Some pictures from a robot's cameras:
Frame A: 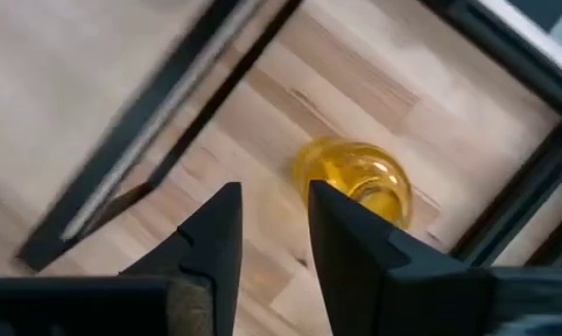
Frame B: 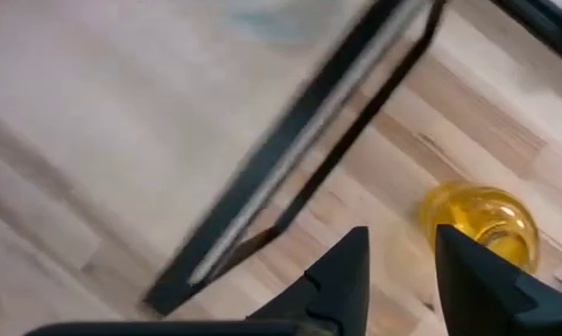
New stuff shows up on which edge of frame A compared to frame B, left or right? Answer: right
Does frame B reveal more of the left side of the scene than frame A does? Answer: yes
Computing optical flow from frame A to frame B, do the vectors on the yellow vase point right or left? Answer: right
